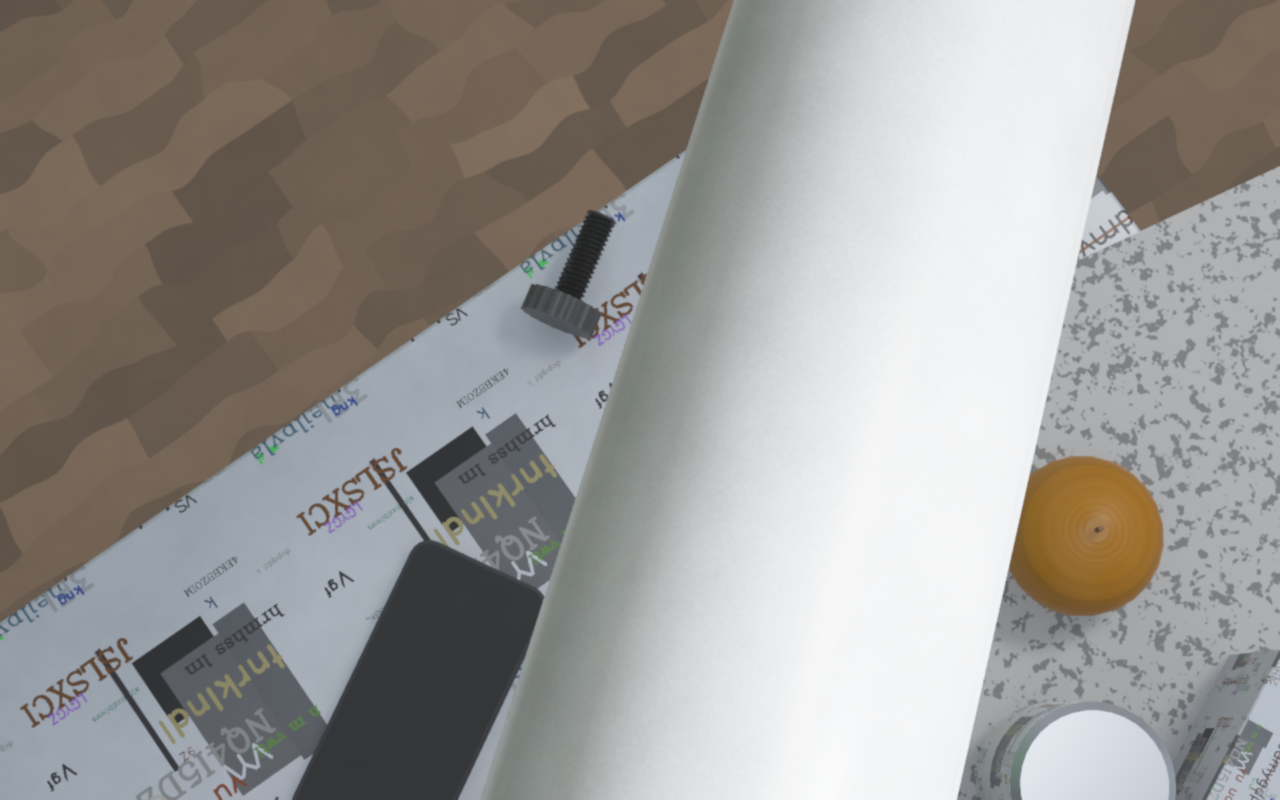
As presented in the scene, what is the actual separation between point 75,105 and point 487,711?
3.032 ft

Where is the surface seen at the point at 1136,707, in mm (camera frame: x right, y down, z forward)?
(245, 152, 1115)

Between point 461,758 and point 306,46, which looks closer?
point 461,758

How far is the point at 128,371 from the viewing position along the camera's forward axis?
1.817 metres

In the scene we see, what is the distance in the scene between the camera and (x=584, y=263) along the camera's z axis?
112.0 centimetres

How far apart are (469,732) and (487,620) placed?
0.181ft

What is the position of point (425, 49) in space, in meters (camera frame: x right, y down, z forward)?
(-0.176, -0.288, 1.855)

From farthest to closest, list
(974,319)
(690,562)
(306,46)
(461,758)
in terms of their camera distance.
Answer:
(306,46) → (461,758) → (974,319) → (690,562)

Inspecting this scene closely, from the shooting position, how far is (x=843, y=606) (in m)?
0.384

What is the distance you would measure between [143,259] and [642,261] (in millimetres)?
796

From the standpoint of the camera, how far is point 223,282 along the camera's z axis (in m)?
1.827

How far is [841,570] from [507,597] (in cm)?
73.7

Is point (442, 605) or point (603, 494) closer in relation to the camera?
point (603, 494)

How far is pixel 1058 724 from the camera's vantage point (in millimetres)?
1004

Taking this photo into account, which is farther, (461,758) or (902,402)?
(461,758)

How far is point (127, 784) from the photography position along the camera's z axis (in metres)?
1.108

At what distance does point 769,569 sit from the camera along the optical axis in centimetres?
38.5

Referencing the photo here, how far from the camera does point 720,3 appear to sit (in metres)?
1.861

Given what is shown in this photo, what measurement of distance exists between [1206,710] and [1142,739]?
11.1cm

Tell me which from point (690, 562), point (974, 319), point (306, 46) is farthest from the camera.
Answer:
point (306, 46)

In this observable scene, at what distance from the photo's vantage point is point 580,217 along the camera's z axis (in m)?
1.836

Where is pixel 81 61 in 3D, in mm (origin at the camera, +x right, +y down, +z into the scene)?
(-458, -277, 1852)

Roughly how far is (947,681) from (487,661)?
2.391ft
